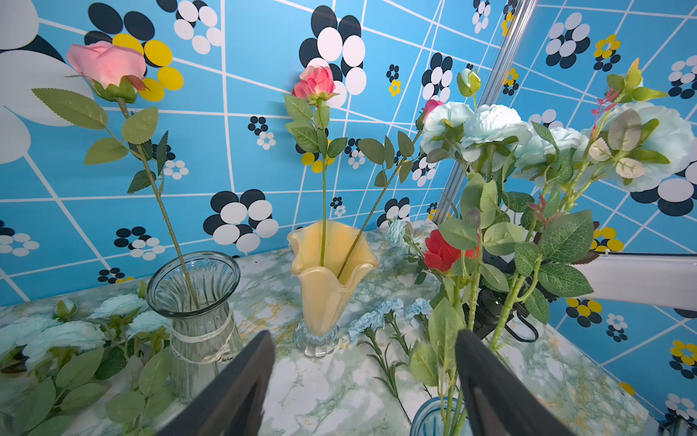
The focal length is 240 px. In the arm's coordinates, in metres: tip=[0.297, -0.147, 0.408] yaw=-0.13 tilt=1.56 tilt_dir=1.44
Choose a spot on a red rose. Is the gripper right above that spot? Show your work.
Red rose: at (439, 251)
Going straight down, the gripper lands: below the picture
Offset right in the picture ≈ 0.124 m
Offset up in the picture ≈ 0.195 m
Picture right, in the arm's axes = (cos(yaw), sin(yaw)) = (cos(-0.13), sin(-0.13)) = (0.992, -0.130)
Picture up, in the arm's axes = (-sin(yaw), cos(yaw)) = (0.130, 0.992)
Move = offset right * picture right + offset up * picture up = 0.124 * (0.992, -0.130) + 0.195 * (0.130, 0.992) = (0.148, 0.177) m
Target = tip + move = (0.297, -0.147) + (0.148, 0.177) = (0.445, 0.030) m
Length of the move = sqrt(0.148^2 + 0.177^2) = 0.231 m
Lined up (within 0.02 m)? 0.231 >= 0.02, so no
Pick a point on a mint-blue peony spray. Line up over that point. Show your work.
Mint-blue peony spray: at (490, 128)
Going straight down, the gripper lands: below the picture
Offset right in the picture ≈ 0.124 m
Offset up in the picture ≈ 0.196 m
Picture right, in the arm's axes = (cos(yaw), sin(yaw)) = (cos(-0.13), sin(-0.13)) = (0.992, -0.130)
Picture up, in the arm's axes = (-sin(yaw), cos(yaw)) = (0.130, 0.992)
Move = offset right * picture right + offset up * picture up = 0.124 * (0.992, -0.130) + 0.196 * (0.130, 0.992) = (0.148, 0.178) m
Target = tip + move = (0.297, -0.147) + (0.148, 0.178) = (0.445, 0.031) m
Length of the move = sqrt(0.148^2 + 0.178^2) = 0.231 m
Lined up before the move (within 0.02 m)? 0.231 >= 0.02, so no
